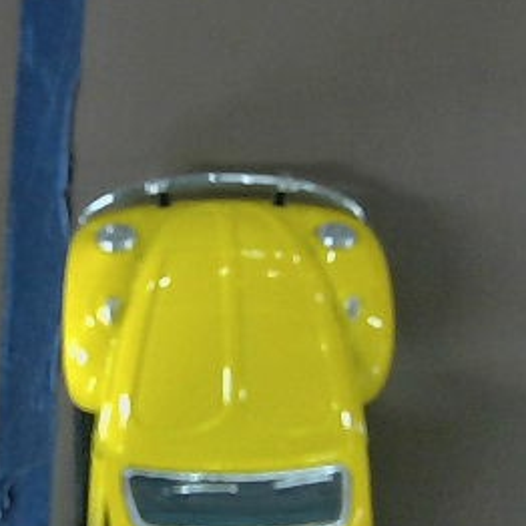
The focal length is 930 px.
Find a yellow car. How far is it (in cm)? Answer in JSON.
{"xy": [231, 310], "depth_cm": 13.1}
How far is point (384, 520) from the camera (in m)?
0.162
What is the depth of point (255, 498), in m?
0.125
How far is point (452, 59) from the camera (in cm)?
15.1
